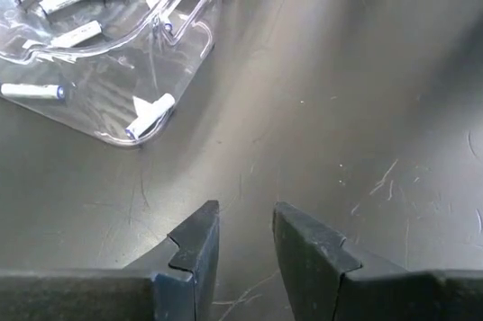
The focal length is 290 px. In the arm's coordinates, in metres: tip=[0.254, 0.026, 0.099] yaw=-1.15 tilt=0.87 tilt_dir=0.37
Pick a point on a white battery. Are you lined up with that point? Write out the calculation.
White battery: pixel (31, 91)
Spot straight below the gripper: (226, 265)
Gap right in the image ≈ -0.152 m
Gap up in the image ≈ 0.122 m
Image right, in the arm's axes = (cos(yaw), sin(yaw)) = (cos(-1.15), sin(-1.15)) = (0.408, -0.913)
Image up, in the arm's axes = (-sin(yaw), cos(yaw)) = (0.913, 0.408)
Move = gap right × image right + gap up × image up = -0.152 × (0.408, -0.913) + 0.122 × (0.913, 0.408) = (0.049, 0.189) m
Target = tip + move = (0.254, 0.026) + (0.049, 0.189) = (0.303, 0.215) m
Length of the move = √(0.049² + 0.189²) = 0.195 m
Lined up (within 0.02 m)? 0.195 ≥ 0.02, so no
